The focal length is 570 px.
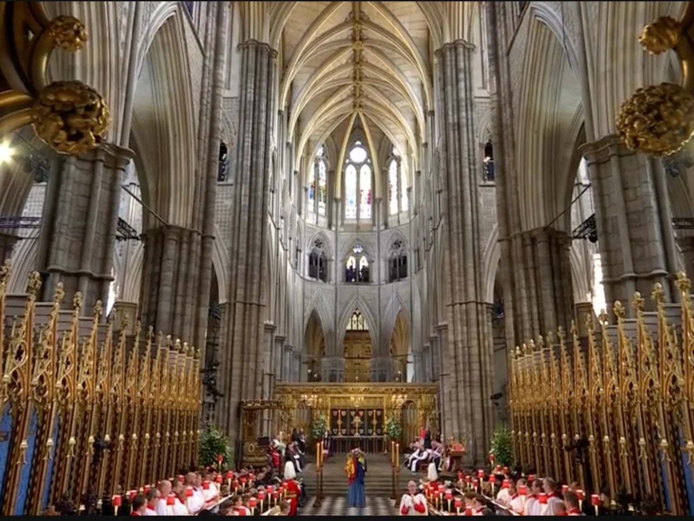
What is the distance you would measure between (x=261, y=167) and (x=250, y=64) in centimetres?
400

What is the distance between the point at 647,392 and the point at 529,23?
1087cm

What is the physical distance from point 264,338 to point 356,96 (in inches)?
700

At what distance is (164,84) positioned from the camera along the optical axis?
14.2m

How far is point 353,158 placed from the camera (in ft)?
127

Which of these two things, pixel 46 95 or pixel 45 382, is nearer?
pixel 46 95

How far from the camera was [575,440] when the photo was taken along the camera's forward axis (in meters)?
7.95

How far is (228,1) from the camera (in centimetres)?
1618

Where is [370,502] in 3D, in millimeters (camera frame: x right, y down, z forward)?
(555, 5632, 13290)

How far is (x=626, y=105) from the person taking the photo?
2546 millimetres

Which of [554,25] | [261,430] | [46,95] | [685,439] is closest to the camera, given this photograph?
[46,95]

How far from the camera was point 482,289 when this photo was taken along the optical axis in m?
19.2

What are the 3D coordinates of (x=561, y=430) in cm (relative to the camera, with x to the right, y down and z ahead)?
(342, 271, 907)

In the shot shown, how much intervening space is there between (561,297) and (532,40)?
21.0ft

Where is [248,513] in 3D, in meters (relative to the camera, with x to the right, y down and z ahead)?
(-1.15, 2.95, 6.69)

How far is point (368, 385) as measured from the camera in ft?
75.7

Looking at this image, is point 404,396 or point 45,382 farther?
point 404,396

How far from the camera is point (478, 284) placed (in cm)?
1903

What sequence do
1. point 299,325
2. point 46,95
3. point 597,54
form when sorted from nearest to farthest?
point 46,95
point 597,54
point 299,325

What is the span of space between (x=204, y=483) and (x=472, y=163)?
14.5 meters

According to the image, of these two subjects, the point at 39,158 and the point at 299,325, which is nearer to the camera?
the point at 39,158

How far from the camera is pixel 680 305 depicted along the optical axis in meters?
7.00

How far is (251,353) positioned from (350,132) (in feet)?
73.8
